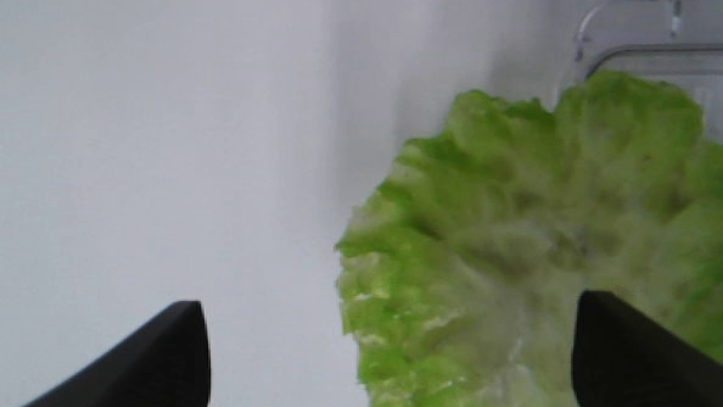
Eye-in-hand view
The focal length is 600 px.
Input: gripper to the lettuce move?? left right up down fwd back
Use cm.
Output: 3.1cm right, 2.1cm up, 1.7cm forward.
